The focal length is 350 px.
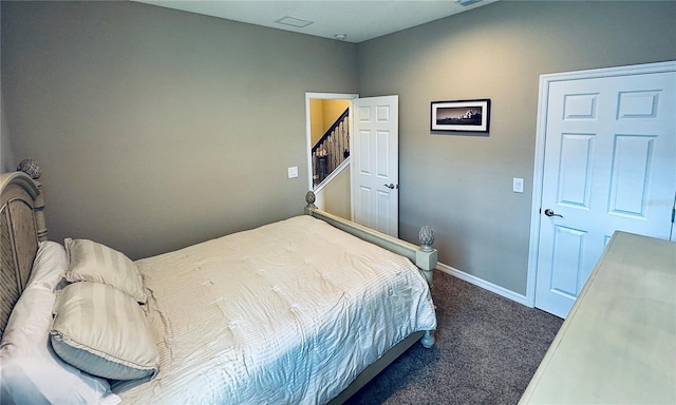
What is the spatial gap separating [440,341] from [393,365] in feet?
1.56

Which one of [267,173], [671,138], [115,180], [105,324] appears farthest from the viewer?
[267,173]

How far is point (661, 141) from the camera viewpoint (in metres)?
2.26

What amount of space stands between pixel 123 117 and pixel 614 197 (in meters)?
3.84

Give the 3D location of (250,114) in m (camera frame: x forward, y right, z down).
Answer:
(3.54, -0.89, -0.90)

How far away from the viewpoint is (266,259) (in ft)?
8.28

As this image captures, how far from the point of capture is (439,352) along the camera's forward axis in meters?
2.54

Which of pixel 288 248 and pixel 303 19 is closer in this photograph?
pixel 288 248

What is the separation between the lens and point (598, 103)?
8.21 ft

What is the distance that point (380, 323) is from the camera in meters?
2.13

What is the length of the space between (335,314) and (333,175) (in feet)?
10.6

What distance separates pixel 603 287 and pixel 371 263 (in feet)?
4.30

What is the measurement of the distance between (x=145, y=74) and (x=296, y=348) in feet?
8.41

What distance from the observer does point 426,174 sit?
3828 millimetres

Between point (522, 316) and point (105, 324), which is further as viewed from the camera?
point (522, 316)

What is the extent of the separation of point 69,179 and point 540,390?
10.4 feet

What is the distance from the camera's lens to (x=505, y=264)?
3.28 m

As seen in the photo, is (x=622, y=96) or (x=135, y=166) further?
(x=135, y=166)

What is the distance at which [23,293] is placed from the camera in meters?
1.46

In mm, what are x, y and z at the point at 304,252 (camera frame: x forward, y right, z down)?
(2621, -252, 381)

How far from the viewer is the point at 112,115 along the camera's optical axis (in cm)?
277

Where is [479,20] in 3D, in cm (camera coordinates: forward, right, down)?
(310, 126, -163)

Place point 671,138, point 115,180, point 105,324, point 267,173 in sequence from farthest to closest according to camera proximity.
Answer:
point 267,173, point 115,180, point 671,138, point 105,324
